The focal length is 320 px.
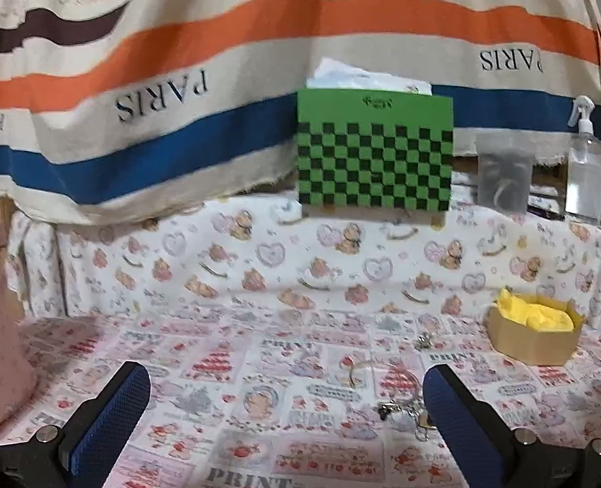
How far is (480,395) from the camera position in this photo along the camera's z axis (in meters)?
0.23

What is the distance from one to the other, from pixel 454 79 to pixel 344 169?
25.5 cm

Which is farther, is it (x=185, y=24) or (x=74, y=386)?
(x=185, y=24)

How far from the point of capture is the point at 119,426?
0.07 metres

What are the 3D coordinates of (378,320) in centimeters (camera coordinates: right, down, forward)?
(9.6, 9.2, 38.2)

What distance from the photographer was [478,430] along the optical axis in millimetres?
63

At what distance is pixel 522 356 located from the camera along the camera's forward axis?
0.27 metres

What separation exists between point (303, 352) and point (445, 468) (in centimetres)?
17.7

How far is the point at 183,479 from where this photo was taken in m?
0.15

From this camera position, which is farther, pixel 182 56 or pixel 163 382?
pixel 182 56

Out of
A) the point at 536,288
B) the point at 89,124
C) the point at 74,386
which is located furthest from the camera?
the point at 536,288

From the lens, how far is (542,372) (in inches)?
9.75

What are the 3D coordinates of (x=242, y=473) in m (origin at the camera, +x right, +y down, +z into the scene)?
(-0.035, 0.143, 0.163)

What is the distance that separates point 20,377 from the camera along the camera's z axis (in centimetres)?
19.5

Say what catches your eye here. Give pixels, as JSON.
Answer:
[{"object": "bangle", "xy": [359, 365]}]

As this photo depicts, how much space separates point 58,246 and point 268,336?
1.325 feet

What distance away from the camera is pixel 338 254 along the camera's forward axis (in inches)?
15.32

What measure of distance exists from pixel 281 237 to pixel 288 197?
0.167 feet
